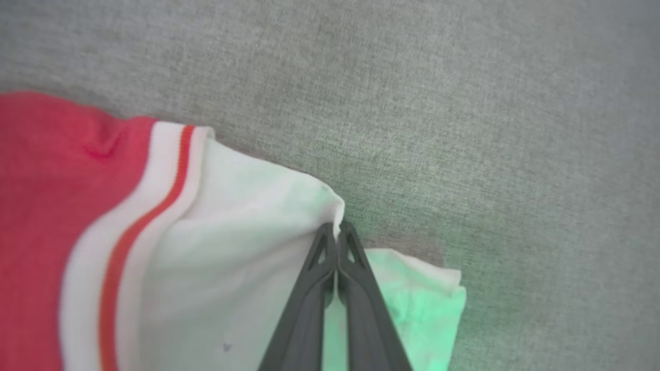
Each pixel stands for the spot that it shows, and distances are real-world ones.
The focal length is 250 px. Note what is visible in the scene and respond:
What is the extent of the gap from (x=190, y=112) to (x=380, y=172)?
0.080 meters

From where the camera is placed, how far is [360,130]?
0.108 m

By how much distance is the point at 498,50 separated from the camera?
0.393 feet

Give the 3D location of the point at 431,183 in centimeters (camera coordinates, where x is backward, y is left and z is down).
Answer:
(-11.2, -4.6, 0.0)

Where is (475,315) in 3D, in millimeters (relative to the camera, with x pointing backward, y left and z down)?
(-114, -67, 60)

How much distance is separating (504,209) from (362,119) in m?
0.079

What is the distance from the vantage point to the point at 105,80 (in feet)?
0.309

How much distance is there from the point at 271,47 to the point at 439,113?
7.7 centimetres

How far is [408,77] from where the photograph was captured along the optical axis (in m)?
0.112

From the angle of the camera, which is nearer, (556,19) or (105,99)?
(105,99)

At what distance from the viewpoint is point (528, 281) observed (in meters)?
0.119

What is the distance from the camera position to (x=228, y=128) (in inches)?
3.94

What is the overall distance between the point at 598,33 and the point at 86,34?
0.248m

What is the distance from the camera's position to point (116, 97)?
95 mm

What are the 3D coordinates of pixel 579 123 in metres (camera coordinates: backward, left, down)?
(-0.126, -0.129, -0.031)

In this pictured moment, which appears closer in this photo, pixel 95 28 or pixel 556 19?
pixel 95 28

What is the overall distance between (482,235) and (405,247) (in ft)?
0.125

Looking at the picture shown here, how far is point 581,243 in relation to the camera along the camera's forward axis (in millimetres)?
123

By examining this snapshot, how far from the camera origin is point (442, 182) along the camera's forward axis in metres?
0.113

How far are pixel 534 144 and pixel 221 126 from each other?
143 mm
